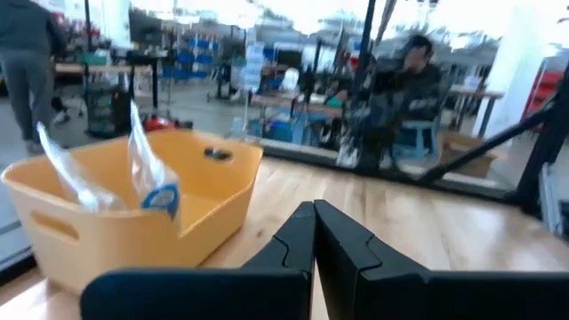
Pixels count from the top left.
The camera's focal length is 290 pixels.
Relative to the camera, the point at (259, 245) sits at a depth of 42 cm.
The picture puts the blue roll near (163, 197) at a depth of 30 cm.
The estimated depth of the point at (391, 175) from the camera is 74 cm.
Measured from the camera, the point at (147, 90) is 470 cm away.
